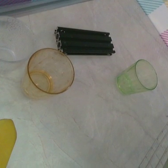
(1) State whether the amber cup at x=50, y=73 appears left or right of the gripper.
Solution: Left
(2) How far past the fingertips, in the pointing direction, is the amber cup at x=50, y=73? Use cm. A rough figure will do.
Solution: 22 cm
